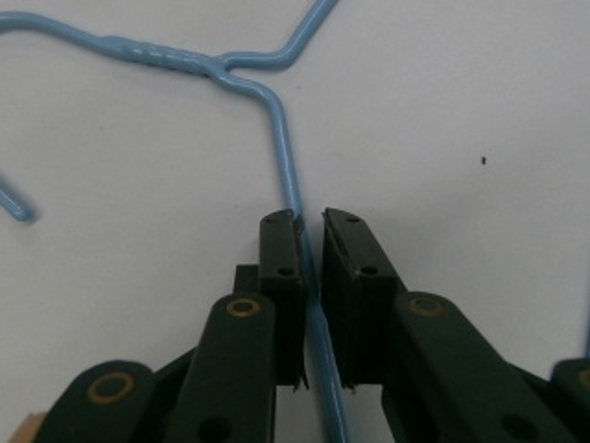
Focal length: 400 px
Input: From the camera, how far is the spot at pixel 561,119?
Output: 4.6 in
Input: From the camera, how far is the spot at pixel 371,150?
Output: 4.5 in
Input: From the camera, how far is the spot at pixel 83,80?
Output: 4.5 in
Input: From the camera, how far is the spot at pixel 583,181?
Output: 4.5 in
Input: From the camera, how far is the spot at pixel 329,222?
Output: 3.6 in
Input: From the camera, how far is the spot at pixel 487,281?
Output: 4.4 in
